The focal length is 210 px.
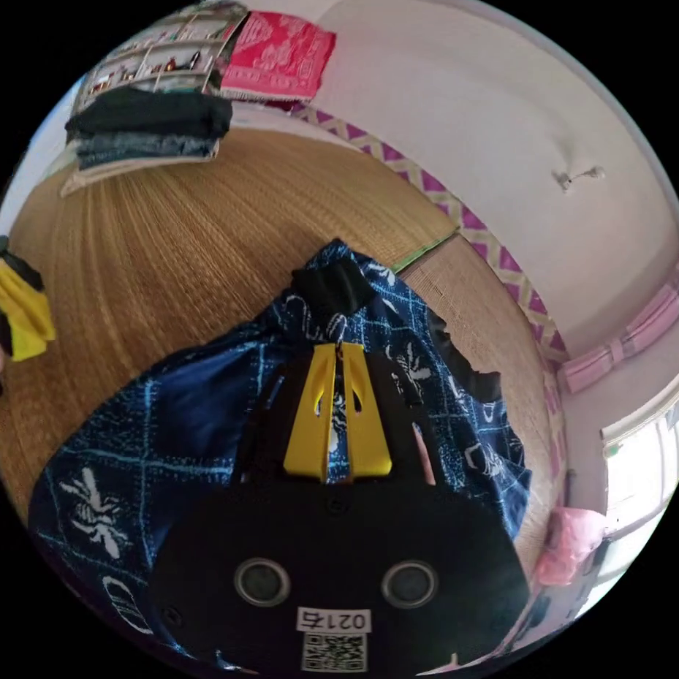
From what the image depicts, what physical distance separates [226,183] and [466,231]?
70.10 inches

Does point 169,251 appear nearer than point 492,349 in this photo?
Yes

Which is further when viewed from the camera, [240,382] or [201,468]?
[240,382]

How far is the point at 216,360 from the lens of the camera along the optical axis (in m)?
0.271

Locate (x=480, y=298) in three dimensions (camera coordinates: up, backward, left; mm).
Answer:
(228, -955, -763)

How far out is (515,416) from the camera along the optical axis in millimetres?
643

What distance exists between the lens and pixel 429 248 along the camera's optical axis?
2.830 ft

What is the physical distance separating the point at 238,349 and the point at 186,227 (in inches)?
12.73

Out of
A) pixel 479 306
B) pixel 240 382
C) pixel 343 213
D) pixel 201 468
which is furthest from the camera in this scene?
pixel 479 306

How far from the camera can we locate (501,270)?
56.48 inches

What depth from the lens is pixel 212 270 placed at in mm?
334

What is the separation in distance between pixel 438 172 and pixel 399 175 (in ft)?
1.113

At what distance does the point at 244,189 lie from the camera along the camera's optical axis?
0.480 m

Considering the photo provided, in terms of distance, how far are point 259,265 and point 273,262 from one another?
3.3 centimetres

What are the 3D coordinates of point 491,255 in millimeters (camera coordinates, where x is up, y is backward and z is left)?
(740, -1419, -1312)

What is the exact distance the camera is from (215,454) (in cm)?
22.0

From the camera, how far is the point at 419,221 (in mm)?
986

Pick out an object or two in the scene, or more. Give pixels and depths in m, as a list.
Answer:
- blue long sleeve (172, 427): 0.208 m
- woven mat (172, 230): 0.324 m
